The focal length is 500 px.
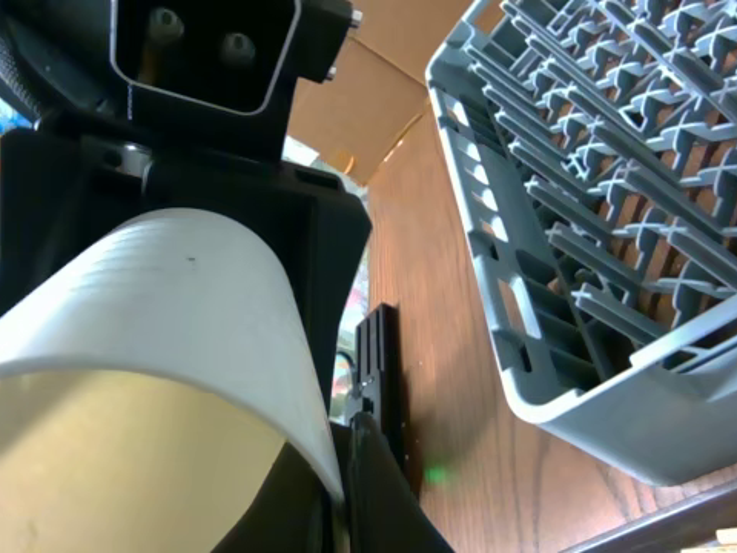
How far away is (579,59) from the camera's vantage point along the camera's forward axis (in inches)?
19.42

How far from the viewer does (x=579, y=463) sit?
1.113 feet

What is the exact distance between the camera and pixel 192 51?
131 millimetres

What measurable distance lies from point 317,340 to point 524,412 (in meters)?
0.173

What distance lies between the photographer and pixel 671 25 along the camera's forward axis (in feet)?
1.334

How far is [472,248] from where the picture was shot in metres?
0.365

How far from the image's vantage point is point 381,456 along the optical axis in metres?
0.074

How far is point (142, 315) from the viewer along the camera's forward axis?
7.0 centimetres

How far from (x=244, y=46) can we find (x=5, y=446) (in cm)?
11.0

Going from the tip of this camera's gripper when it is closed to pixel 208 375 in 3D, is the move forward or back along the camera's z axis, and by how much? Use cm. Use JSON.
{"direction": "back", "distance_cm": 3.3}

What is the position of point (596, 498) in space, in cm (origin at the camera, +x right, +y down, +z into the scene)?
(14.1, 13.8, 31.9)

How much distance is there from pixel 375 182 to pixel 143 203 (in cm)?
76.3

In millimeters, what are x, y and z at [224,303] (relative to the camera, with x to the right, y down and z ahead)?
(-25, 5, 85)

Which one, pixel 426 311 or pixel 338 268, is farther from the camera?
pixel 426 311

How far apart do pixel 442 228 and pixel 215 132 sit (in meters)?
0.485

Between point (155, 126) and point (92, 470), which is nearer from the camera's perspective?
point (92, 470)

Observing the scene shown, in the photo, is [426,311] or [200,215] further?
[426,311]

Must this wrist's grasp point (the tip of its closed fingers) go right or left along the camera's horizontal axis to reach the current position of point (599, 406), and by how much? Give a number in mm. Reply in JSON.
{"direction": "right", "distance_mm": 115}

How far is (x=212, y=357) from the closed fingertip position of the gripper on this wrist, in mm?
40

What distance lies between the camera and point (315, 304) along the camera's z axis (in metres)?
0.135

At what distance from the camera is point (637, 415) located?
244 millimetres

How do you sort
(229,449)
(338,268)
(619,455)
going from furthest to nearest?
(619,455)
(338,268)
(229,449)

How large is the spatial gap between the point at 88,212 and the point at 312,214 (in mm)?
64

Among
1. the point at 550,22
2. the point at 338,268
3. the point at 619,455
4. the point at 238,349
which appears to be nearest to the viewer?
the point at 238,349

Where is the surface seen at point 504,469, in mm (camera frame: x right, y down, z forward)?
(102, 147, 387)

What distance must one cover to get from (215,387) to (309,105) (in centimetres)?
83.4

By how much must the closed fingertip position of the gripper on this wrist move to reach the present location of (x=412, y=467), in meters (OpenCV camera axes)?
(0.048, 0.147, 0.381)
